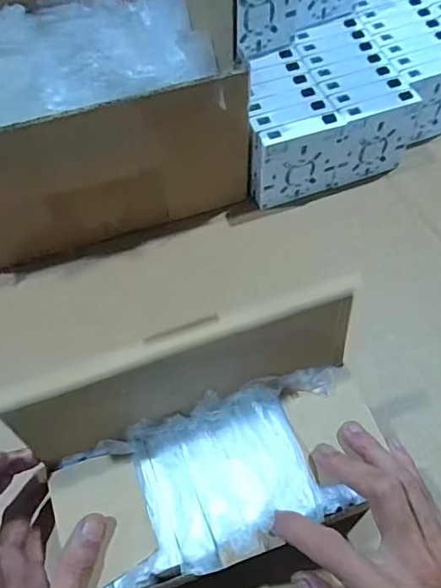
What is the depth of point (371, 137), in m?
0.504
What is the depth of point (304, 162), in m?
0.492
